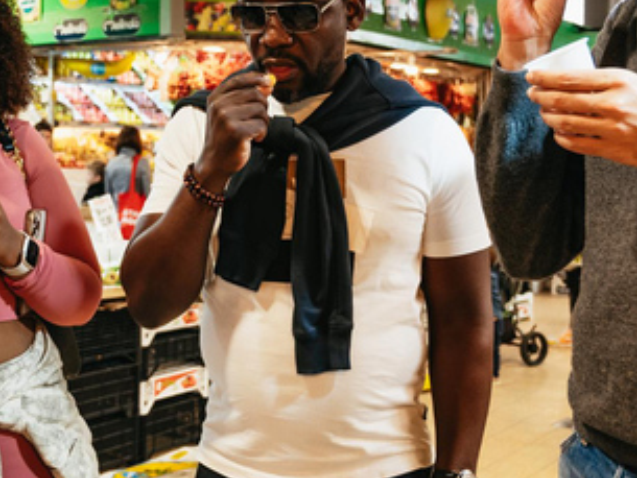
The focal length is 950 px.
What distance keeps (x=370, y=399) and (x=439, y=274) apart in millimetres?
293

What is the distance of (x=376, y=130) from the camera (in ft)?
6.31

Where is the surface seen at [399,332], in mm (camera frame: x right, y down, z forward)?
(150, 177, 1878)

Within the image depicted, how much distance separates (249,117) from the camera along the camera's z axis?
5.95 feet

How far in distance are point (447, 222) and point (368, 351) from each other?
31cm

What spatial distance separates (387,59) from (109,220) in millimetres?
6946

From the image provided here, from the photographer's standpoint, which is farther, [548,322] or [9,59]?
[548,322]

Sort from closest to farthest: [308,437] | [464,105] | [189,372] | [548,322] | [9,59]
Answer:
[308,437]
[9,59]
[189,372]
[548,322]
[464,105]

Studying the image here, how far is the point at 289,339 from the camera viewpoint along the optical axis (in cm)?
183

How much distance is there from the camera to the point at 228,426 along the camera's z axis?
6.13 ft

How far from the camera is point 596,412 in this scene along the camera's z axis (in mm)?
1534

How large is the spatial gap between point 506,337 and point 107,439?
3.98m

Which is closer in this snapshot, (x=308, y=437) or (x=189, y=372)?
(x=308, y=437)

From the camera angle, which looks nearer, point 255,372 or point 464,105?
point 255,372

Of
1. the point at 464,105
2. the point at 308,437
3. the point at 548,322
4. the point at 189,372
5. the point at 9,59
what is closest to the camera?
the point at 308,437

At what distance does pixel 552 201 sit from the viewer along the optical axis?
1762 mm

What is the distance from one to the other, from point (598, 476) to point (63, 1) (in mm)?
8103

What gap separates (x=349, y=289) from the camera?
1812 millimetres

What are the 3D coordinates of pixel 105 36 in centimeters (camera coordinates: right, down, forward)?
(-197, -187, 849)

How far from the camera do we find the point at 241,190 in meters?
1.91

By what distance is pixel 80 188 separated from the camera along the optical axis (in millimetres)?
8808

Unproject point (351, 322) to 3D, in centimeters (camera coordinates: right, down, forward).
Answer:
(6, 15, 180)

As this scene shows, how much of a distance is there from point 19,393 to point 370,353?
0.69 metres
